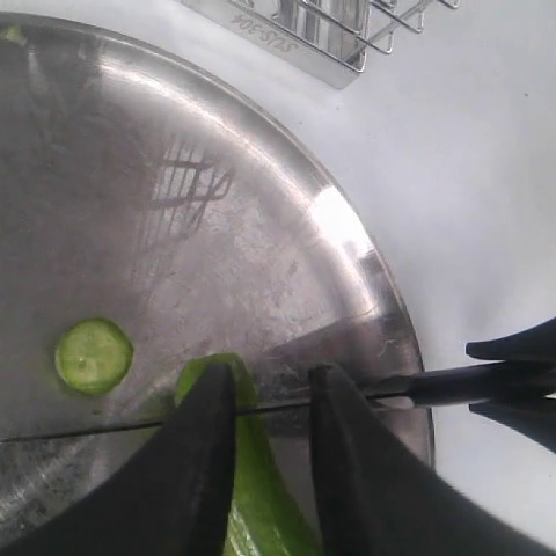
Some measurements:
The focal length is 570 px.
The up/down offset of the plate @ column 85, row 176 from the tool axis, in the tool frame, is 1.1in up.
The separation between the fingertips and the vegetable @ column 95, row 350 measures 2.7in.
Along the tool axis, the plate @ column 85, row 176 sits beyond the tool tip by 3.5in.
